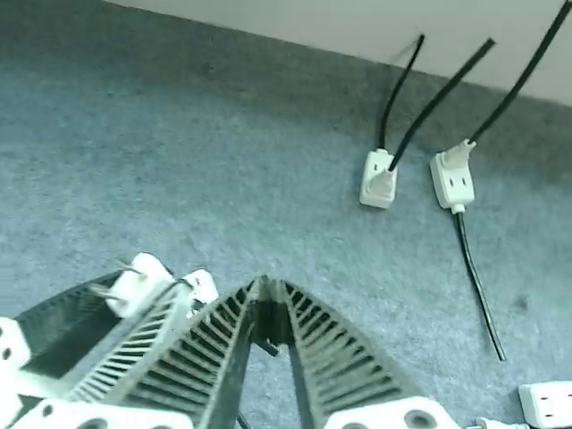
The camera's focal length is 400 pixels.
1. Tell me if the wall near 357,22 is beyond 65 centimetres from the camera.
No
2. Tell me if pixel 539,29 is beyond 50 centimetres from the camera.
No
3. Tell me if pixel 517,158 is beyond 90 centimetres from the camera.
No
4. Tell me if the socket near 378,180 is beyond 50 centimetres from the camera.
No
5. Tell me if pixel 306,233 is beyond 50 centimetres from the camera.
No
